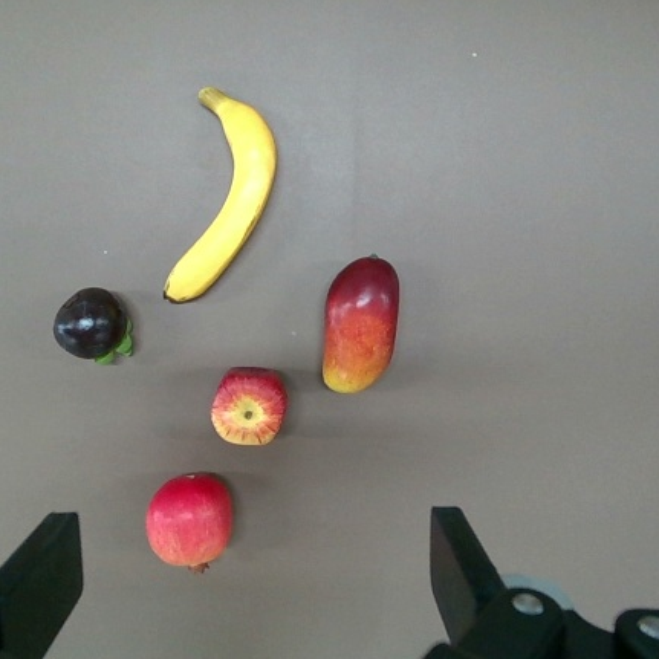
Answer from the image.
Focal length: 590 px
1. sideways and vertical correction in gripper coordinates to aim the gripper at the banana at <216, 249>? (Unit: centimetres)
Left 6.0 centimetres, up 7.3 centimetres.
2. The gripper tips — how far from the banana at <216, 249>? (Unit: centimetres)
36.6 centimetres.
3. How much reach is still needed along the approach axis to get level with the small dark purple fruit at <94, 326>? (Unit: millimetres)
338 millimetres.
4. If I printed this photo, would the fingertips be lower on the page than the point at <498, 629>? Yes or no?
No.
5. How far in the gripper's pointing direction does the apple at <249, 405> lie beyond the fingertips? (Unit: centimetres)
32.7 centimetres.
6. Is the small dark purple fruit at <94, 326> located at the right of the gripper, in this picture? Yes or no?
No.
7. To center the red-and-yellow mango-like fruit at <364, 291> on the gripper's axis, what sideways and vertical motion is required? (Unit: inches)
Right 2.6 inches, up 1.5 inches.
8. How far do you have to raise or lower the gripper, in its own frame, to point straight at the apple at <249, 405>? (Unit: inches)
Down 2.2 inches.
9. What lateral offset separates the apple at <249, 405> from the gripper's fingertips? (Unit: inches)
Left 1.2 inches.
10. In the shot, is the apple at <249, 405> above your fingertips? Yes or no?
Yes.
